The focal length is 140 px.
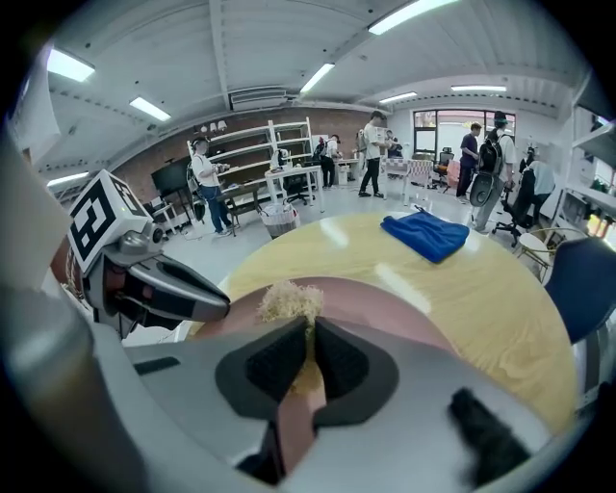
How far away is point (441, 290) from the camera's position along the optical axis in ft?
0.489

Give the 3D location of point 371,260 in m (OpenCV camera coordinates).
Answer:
(0.095, 0.022, 0.221)

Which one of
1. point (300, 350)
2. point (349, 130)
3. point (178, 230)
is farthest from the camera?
point (349, 130)

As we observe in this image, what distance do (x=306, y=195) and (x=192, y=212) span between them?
10.106 feet

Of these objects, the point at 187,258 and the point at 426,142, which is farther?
the point at 426,142

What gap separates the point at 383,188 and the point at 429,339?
12.203ft

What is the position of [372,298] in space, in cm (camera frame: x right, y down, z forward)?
(6.3, 5.3, 13.8)

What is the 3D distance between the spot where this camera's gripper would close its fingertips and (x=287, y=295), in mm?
23

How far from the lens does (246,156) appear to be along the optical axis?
3177 mm

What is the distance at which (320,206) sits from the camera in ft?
8.221

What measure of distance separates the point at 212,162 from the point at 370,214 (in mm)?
4172

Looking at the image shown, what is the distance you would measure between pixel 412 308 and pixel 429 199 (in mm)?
3523

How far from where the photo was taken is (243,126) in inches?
111.21

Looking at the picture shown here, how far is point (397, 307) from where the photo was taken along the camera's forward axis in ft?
0.396

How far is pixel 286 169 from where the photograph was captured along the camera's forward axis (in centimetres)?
203.9

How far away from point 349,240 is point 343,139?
4.809 m

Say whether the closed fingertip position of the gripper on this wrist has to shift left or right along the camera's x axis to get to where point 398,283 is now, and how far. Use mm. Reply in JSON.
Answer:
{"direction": "right", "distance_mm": 124}

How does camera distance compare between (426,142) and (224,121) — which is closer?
(224,121)

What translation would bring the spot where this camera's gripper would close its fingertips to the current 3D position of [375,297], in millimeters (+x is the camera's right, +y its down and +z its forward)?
(73, -2, 30)

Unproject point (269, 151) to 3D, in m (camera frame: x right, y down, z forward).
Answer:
(-1.108, -2.488, 3.322)

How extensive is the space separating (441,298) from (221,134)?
4.393 metres

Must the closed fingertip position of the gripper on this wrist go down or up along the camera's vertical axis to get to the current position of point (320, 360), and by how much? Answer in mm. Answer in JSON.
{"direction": "down", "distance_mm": 35}

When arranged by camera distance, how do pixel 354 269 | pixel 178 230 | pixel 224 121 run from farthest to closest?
pixel 178 230 → pixel 224 121 → pixel 354 269

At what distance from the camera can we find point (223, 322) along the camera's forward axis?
0.441 ft

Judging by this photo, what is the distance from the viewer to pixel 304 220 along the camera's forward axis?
230.6cm

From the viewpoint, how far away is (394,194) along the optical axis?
9.372 feet
